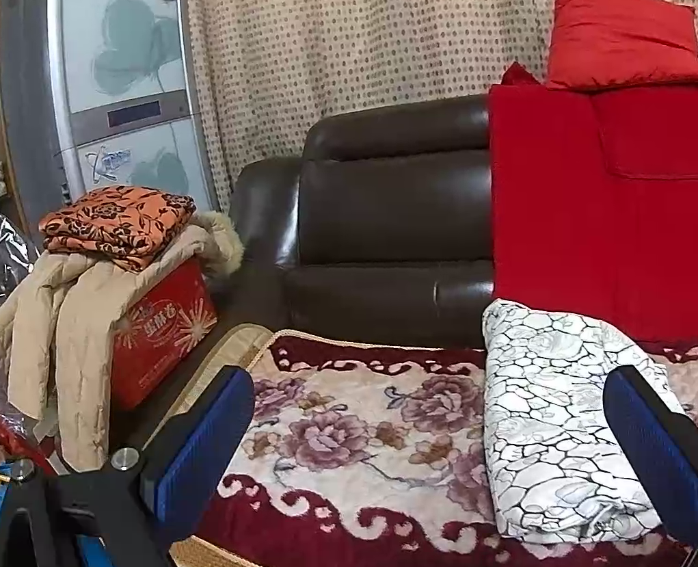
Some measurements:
Camera-to-point (567, 60) range?
A: 119.1cm
B: 72.3cm
Answer:
B
Camera-to-point (571, 201) range?
A: 161.1cm
B: 46.8cm
C: 106.7cm
D: 70.7cm
Answer:
D
Measure the straight-line distance from point (310, 150) to point (282, 117).
A: 2.7cm
B: 23.4cm
C: 5.5cm
D: 11.4cm
Answer:
B
What's the range from the camera to point (282, 117)?
A: 1228.4cm
B: 559.6cm
C: 116.1cm
D: 254.9cm
Answer:
C
Range to point (497, 20)?
A: 86.3cm
B: 130.9cm
Answer:
A
Give the depth of point (311, 280) relative to the camera.
A: 148.7cm
B: 95.7cm
C: 231.0cm
Answer:
B
